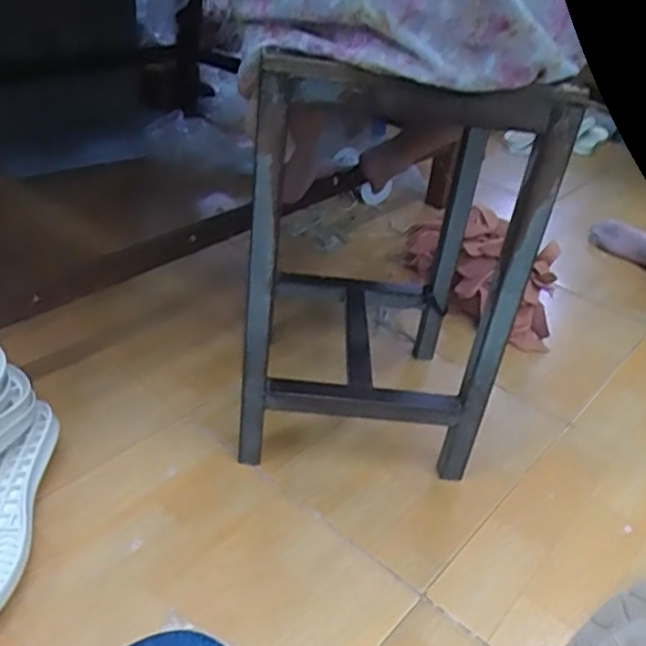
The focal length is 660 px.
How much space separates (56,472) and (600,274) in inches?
46.70

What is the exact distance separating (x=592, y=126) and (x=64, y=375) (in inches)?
78.70

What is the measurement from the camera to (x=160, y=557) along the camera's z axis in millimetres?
729

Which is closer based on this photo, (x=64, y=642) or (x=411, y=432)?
(x=64, y=642)

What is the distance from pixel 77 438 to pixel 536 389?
701mm

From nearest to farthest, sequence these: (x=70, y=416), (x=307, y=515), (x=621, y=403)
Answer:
(x=307, y=515) < (x=70, y=416) < (x=621, y=403)

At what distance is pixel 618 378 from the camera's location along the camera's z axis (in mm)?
1110

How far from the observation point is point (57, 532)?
747mm

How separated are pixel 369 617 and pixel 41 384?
0.562m

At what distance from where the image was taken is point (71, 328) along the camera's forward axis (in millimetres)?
1052

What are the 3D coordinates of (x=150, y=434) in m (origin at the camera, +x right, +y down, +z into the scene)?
(-0.235, 0.152, 0.898)

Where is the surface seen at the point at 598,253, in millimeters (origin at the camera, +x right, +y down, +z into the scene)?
(645, -164, 1552)

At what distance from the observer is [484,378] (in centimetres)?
77.9

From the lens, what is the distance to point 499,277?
2.313 ft

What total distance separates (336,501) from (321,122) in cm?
61.0

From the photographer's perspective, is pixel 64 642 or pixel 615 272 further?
pixel 615 272

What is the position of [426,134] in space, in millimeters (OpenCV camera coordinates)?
(176, -320, 1126)

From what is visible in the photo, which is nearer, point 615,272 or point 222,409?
point 222,409

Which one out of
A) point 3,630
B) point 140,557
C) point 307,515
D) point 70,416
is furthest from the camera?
point 70,416

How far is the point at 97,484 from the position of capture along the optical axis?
809 millimetres

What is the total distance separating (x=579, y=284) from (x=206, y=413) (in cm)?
88.2

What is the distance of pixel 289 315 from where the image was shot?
1.132m

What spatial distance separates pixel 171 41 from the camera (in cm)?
201.7
